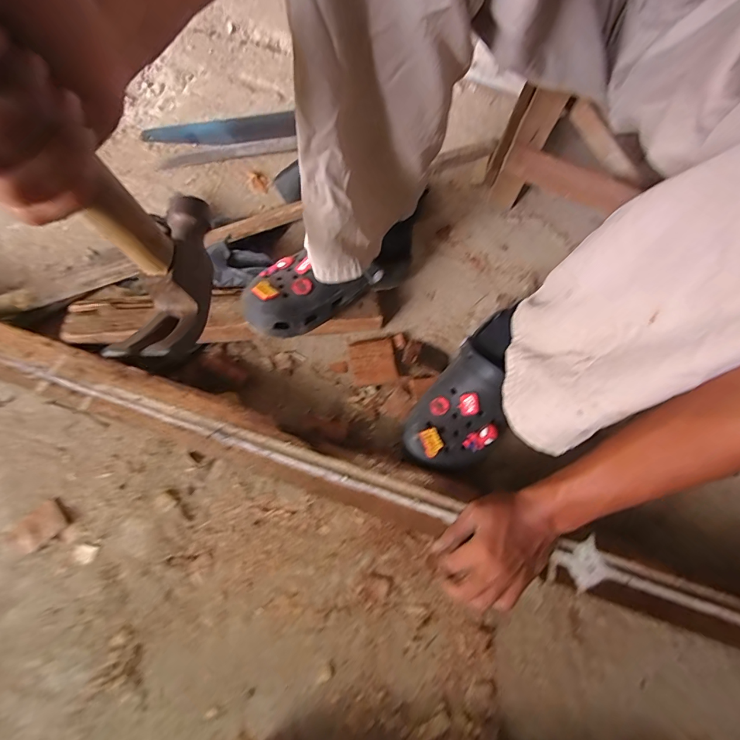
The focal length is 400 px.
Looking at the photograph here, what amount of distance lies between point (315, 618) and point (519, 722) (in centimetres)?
24.5

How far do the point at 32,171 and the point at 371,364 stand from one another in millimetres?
420

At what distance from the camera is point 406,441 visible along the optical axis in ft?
1.58

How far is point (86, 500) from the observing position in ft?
1.59

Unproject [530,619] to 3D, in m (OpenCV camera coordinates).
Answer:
(0.187, 0.289, 0.469)

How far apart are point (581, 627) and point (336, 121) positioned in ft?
1.89

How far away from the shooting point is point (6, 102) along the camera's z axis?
134 millimetres

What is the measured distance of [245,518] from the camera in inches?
19.24

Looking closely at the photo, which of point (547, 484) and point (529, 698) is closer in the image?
point (547, 484)

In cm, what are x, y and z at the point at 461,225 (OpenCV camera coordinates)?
(14.7, -23.2, 63.2)

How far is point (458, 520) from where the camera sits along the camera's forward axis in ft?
1.43

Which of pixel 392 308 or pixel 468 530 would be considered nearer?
pixel 468 530

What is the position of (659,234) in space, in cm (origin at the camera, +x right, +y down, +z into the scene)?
(16.0, -7.5, 21.7)

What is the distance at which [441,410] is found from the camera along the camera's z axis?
0.48 meters

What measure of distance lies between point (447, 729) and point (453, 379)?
37.4 centimetres

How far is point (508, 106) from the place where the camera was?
0.71 metres

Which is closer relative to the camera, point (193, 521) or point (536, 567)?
point (536, 567)

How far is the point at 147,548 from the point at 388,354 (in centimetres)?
37.1

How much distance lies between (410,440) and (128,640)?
1.233 ft

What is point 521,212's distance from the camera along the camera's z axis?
654mm

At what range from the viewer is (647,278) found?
0.23 meters

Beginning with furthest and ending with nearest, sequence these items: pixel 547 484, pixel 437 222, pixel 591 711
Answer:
1. pixel 437 222
2. pixel 591 711
3. pixel 547 484

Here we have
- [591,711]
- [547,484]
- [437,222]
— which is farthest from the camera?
[437,222]
